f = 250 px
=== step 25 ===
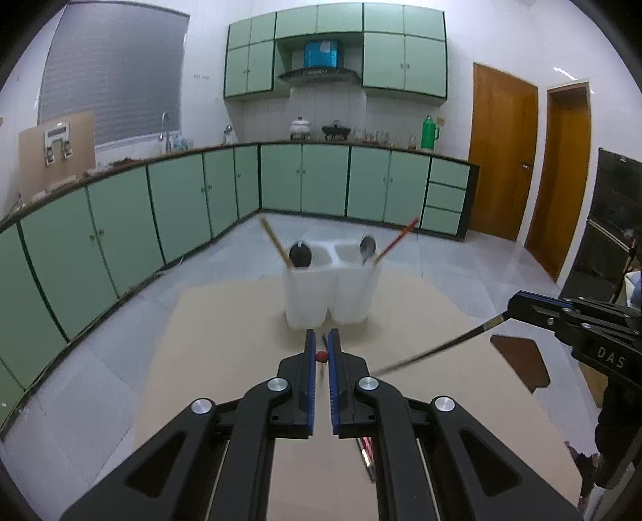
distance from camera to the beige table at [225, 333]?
0.38 m
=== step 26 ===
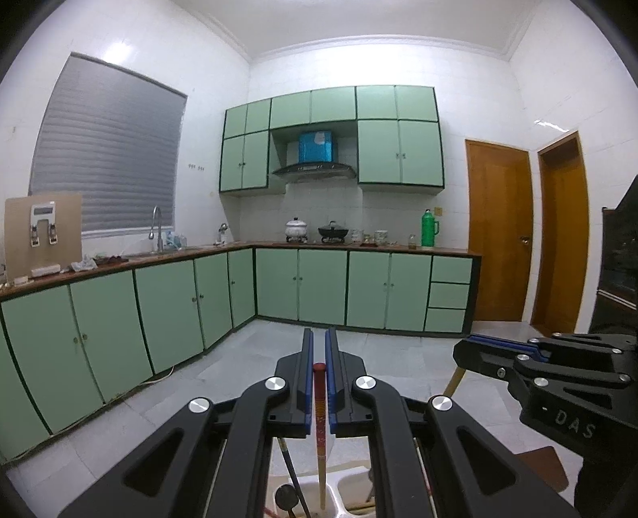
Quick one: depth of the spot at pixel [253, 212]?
2.89 m
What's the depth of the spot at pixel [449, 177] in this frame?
2.23 m
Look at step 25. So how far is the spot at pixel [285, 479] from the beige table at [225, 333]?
0.25 m
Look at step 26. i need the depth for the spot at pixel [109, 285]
0.93 m
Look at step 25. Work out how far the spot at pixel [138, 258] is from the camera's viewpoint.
1.19 m
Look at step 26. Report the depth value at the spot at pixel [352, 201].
2.55 m
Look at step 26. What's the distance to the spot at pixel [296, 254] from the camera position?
2.25 m
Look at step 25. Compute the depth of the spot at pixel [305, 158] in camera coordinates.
2.15 m
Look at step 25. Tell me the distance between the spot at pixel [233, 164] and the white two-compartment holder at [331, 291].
1.97 m
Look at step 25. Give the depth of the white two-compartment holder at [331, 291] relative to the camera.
0.37 m
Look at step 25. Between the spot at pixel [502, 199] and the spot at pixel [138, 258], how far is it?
3.41 m
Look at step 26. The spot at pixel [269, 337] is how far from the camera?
2.05 m
